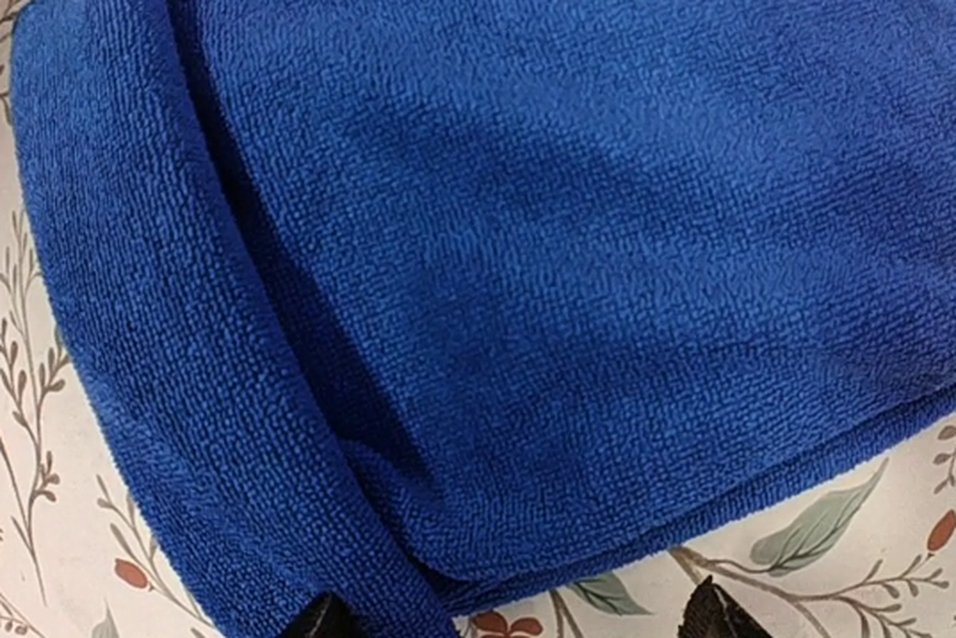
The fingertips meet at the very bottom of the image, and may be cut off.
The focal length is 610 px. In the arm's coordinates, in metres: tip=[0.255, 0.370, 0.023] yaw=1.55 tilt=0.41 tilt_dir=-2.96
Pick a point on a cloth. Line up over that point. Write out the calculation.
Cloth: at (445, 202)
Spot straight below the gripper: (521, 604)
Error right in the image ≈ -0.010 m
Error up in the image ≈ 0.069 m
Image right, in the arm's axes = (cos(yaw), sin(yaw)) = (cos(1.55), sin(1.55)) = (0.021, 1.000)
Image up, in the arm's axes = (-sin(yaw), cos(yaw)) = (-1.000, 0.021)
Move = error right × image right + error up × image up = -0.010 × (0.021, 1.000) + 0.069 × (-1.000, 0.021) = (-0.069, -0.009) m
Target = tip + move = (0.255, 0.370) + (-0.069, -0.009) = (0.186, 0.361) m
Distance to move = √((-0.069)² + (-0.009)²) = 0.070 m
Lined up before the move (within 0.02 m)? 0.070 ≥ 0.02, so no
